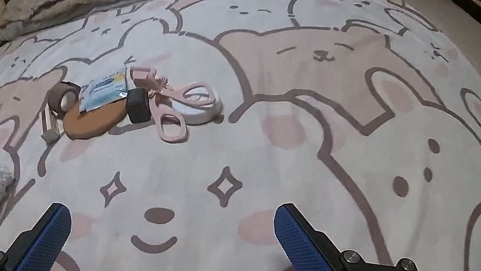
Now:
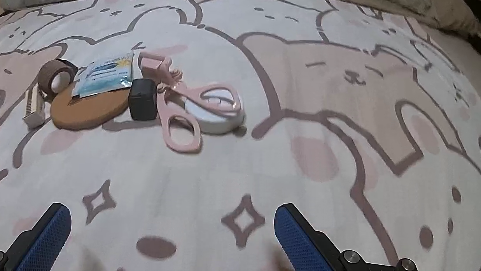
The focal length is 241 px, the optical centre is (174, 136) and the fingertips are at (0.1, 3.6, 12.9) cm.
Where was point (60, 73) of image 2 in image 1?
[66, 93]
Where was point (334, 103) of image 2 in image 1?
[303, 82]
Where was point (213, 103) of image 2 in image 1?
[194, 99]
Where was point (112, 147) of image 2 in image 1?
[118, 147]
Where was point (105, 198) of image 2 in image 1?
[117, 185]
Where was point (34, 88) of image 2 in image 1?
[46, 109]
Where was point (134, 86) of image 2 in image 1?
[129, 96]
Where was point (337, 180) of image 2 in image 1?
[305, 146]
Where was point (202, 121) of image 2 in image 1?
[187, 115]
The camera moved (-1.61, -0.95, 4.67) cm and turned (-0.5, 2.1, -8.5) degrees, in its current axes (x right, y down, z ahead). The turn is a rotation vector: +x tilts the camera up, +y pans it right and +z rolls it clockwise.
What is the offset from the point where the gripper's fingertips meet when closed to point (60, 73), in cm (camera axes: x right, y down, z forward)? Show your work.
Same point in image 1: (66, 93)
Lens distortion: too large to triangulate
Depth ≈ 24.9 cm
Right of the camera ≈ -13.2 cm
Down from the camera ≈ -7.3 cm
Offset = (right, down, depth) - fingertips = (-13.2, -7.3, 24.9) - (0.1, 3.6, 12.9) = (-13.3, -10.9, 12.0) cm
Between the fingers? no
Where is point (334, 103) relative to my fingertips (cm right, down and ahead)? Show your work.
Same point in image 1: (303, 82)
Lens distortion: too large to triangulate
Depth ≈ 20.6 cm
Right of the camera ≈ 16.6 cm
Down from the camera ≈ -3.4 cm
Offset = (right, down, depth) - fingertips = (16.6, -3.4, 20.6) - (0.1, 3.6, 12.9) = (16.5, -7.0, 7.7) cm
Between the fingers? no
